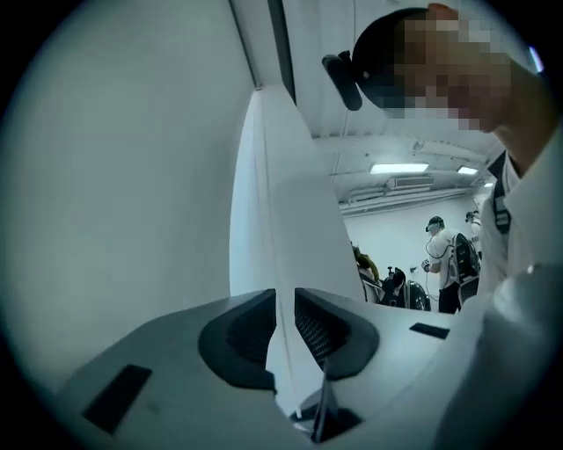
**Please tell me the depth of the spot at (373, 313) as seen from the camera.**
Roughly 0.057 m

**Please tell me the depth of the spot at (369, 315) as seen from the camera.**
Roughly 0.056 m

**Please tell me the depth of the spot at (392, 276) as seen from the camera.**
Roughly 0.490 m

